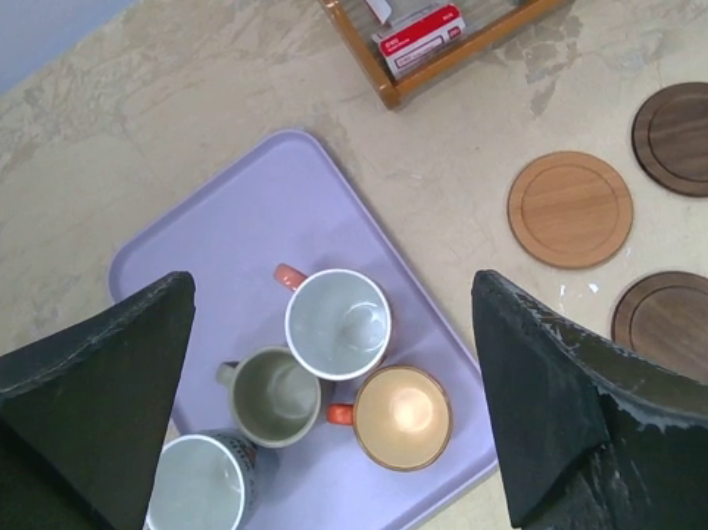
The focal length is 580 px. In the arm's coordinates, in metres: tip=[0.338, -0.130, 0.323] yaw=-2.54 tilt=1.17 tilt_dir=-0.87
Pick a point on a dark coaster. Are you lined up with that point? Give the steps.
Dark coaster: pixel (682, 321)
Where the gripper would land, going straight down: (444, 345)
Gap right in the picture ≈ 0.165 m
Gap up in the picture ≈ 0.012 m
Picture right, in the arm's axes = (cos(yaw), sin(yaw)) = (cos(-2.54), sin(-2.54)) = (-0.824, -0.566)
Picture up, in the arm's axes = (-sin(yaw), cos(yaw)) = (0.566, -0.824)
Move = gap right × picture right + gap up × picture up = 0.165 × (-0.824, -0.566) + 0.012 × (0.566, -0.824) = (-0.129, -0.103) m
Goal = tip + move = (0.338, -0.130) + (-0.129, -0.103) = (0.209, -0.233) m
Length of the move = √((-0.129)² + (-0.103)²) = 0.165 m
Lined up (within 0.02 m)? 0.165 ≥ 0.02, so no
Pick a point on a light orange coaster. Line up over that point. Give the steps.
Light orange coaster: pixel (570, 211)
Where the gripper would land, going straight down: (444, 345)
Gap right in the picture ≈ 0.099 m
Gap up in the picture ≈ 0.095 m
Picture right, in the arm's axes = (cos(yaw), sin(yaw)) = (cos(-2.54), sin(-2.54)) = (-0.824, -0.566)
Picture up, in the arm's axes = (-sin(yaw), cos(yaw)) = (0.566, -0.824)
Move = gap right × picture right + gap up × picture up = 0.099 × (-0.824, -0.566) + 0.095 × (0.566, -0.824) = (-0.028, -0.134) m
Goal = tip + move = (0.338, -0.130) + (-0.028, -0.134) = (0.310, -0.264) m
Length of the move = √((-0.028)² + (-0.134)²) = 0.137 m
Lined up to begin with (within 0.02 m)? 0.137 ≥ 0.02, so no
